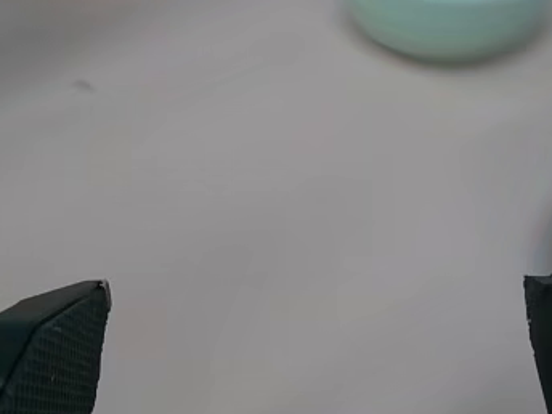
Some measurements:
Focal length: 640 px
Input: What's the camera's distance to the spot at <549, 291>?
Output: 0.095 m
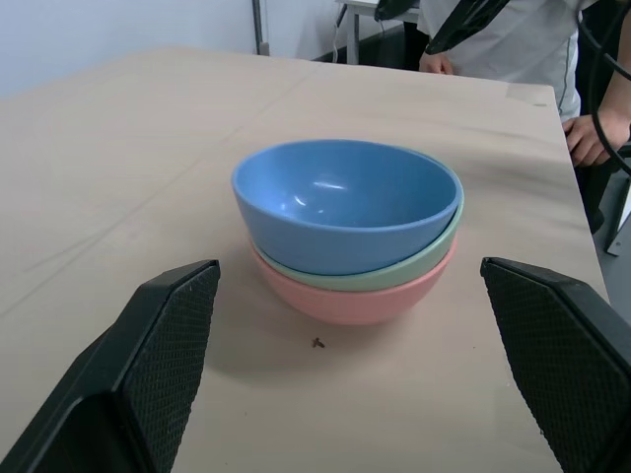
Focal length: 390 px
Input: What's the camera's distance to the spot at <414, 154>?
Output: 0.279 m
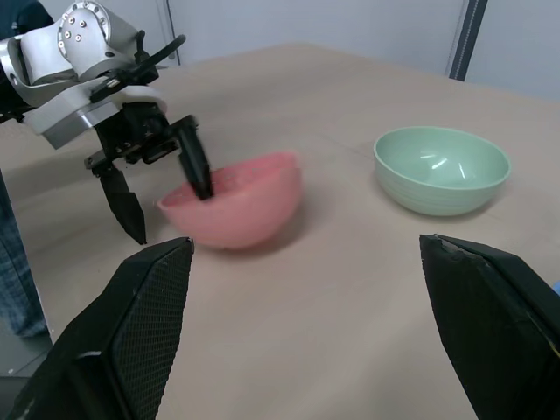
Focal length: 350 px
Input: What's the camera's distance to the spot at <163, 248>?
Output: 0.089 m
